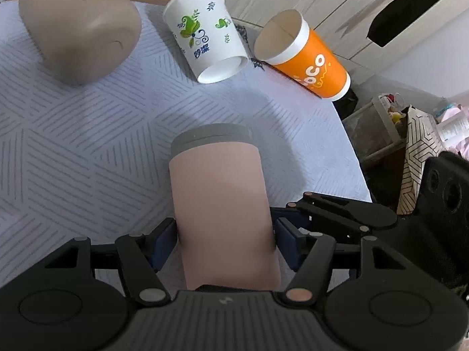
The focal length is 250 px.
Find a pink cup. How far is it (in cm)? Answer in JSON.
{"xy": [221, 209], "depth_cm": 12.9}
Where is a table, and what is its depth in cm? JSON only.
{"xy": [54, 159], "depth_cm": 14.2}
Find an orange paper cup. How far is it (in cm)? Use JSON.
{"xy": [305, 59], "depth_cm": 27.0}
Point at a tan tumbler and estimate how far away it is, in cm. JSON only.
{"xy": [79, 22], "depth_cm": 11.6}
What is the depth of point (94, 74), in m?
0.160
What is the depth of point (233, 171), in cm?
13.7
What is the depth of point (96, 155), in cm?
16.1
